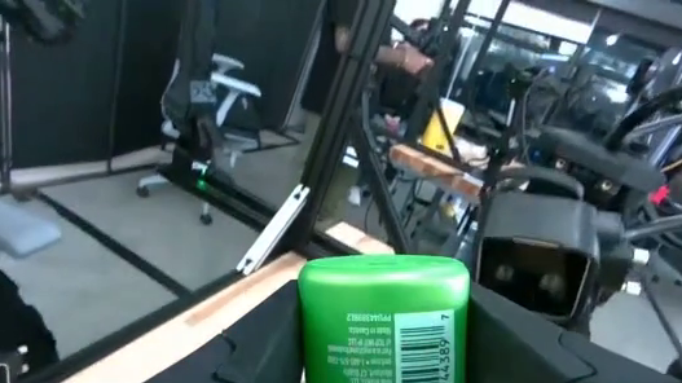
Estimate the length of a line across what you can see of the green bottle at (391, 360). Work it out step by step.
True size ≈ 3.3 cm
Endpoints: (304, 360), (463, 360)
Apparent size = 463 - 304 = 159 px
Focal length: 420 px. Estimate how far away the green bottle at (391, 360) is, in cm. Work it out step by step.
Distance = focal length · true size / apparent size = 420 · 3.3 / 159 = 8.7 cm
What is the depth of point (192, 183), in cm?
72.8
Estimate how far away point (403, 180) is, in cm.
161.8
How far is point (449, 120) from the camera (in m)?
1.720
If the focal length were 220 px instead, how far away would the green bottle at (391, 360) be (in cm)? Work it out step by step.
Distance = focal length · true size / apparent size = 220 · 3.3 / 159 = 4.6 cm
